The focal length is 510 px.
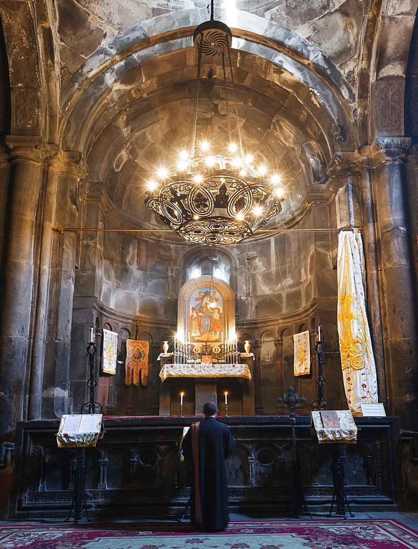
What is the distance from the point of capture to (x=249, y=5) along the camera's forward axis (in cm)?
1180

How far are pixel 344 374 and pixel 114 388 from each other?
6.33 m

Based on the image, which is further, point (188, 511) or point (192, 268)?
point (192, 268)

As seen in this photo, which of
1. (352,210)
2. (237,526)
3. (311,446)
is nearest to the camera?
(237,526)

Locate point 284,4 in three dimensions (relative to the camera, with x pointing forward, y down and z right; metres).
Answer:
(11.61, -6.15, 1.72)

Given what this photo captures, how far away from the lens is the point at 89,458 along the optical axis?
8.01m

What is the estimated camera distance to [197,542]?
6.15 metres

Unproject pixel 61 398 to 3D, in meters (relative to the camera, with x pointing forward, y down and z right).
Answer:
(9.76, 2.37, -2.83)

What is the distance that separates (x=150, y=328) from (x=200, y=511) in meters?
8.67

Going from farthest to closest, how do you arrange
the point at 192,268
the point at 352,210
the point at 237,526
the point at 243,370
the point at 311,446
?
the point at 192,268 > the point at 243,370 > the point at 352,210 > the point at 311,446 > the point at 237,526

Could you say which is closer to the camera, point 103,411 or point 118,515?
point 118,515

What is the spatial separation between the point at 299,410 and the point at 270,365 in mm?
1758

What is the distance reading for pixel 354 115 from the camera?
445 inches

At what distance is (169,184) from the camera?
7977mm

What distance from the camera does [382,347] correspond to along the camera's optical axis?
9742mm

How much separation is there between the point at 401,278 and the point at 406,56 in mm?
4826

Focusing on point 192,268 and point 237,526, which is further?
point 192,268

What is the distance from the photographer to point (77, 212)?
11.0 meters

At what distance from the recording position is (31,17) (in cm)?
1041

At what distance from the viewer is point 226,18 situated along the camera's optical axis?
1170 centimetres

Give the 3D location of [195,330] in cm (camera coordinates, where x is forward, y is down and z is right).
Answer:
(1484, 164, -39)

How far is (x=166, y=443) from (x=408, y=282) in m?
5.39

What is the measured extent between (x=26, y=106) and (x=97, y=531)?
8350 mm
